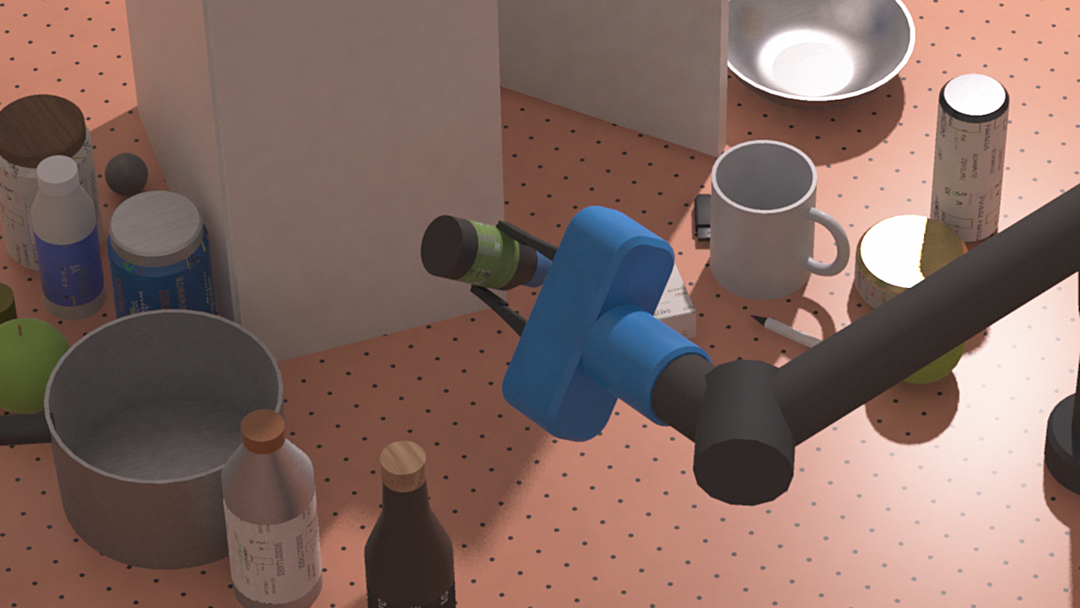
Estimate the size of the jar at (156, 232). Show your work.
Actual size ≈ 8.8 cm
Edges: (152, 191), (164, 308)
Apparent size = √((164 − 152)² + (308 − 191)²) = 118 px
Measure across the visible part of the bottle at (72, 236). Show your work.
Actual size ≈ 4.7 cm
Edges: (34, 242), (97, 233)
Apparent size = √((97 − 34)² + (242 − 233)²) = 64 px
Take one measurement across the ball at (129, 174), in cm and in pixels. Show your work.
Actual size ≈ 3.3 cm
Edges: (105, 174), (148, 174)
Apparent size = 148 − 105 = 43 px
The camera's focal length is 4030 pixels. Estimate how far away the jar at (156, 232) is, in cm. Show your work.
Depth = focal length × actual size ÷ apparent size = 4030 × 8.8 ÷ 118 = 300.5 cm
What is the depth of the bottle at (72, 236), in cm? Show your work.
Depth = focal length × actual size ÷ apparent size = 4030 × 4.7 ÷ 64 = 296.0 cm
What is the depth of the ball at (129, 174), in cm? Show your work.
Depth = focal length × actual size ÷ apparent size = 4030 × 3.3 ÷ 43 = 309.3 cm
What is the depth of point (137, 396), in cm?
297.7
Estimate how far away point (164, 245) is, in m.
2.932
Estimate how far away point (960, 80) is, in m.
3.028
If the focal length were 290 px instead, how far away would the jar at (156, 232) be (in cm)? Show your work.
Depth = focal length × actual size ÷ apparent size = 290 × 8.8 ÷ 118 = 21.6 cm
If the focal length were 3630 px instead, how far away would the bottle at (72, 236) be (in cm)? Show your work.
Depth = focal length × actual size ÷ apparent size = 3630 × 4.7 ÷ 64 = 266.6 cm
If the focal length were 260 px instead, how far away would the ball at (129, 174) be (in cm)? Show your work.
Depth = focal length × actual size ÷ apparent size = 260 × 3.3 ÷ 43 = 20.0 cm
